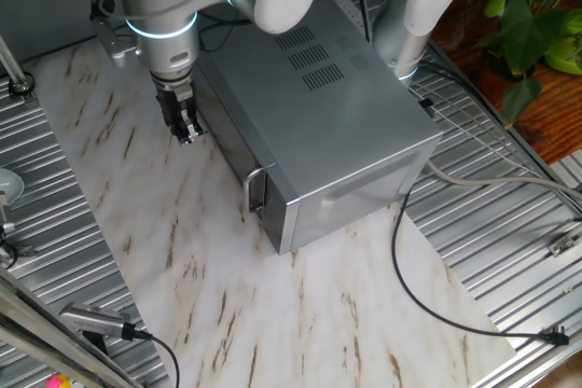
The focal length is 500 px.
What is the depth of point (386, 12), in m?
0.967
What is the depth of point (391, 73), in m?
1.064
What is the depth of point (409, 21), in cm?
93.0
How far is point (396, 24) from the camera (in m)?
0.957
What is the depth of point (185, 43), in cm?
71.3
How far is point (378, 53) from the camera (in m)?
1.035
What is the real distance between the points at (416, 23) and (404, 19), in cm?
2.3
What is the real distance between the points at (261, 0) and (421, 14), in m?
0.422
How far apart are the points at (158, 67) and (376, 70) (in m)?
0.530
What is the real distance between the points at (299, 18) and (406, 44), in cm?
40.4
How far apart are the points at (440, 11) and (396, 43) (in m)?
0.099
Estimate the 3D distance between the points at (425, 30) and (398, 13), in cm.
7.1
